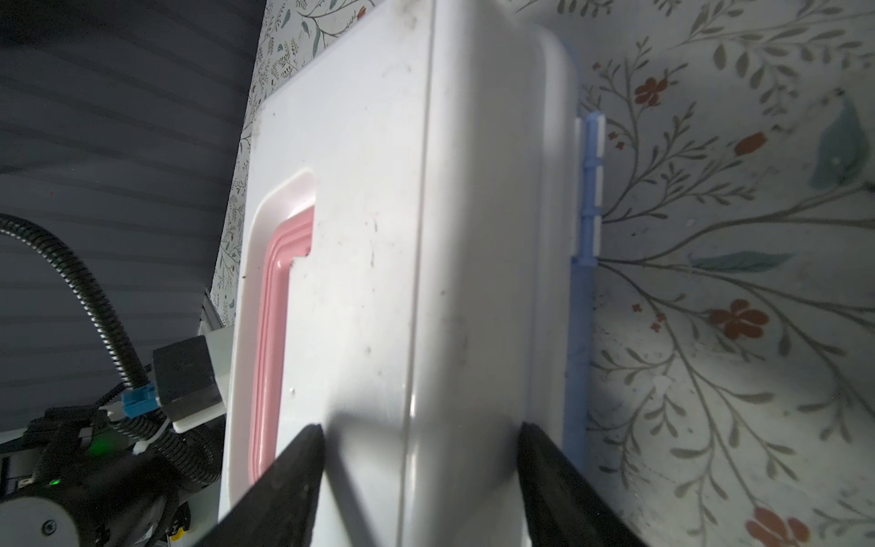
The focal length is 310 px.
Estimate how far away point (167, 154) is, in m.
0.546
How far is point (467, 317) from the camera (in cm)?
7.4
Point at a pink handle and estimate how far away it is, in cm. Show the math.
Location: (293, 236)
Edge pixels: (249, 478), (294, 216)
Span in the image = √((294 − 249)² + (478 − 216)²) = 266 px
Actual span ≈ 11.7 cm
Distance from the camera = focal length × actual span / span in the image = 310 × 11.7 / 266 = 13.6 cm
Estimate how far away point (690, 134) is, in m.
0.140
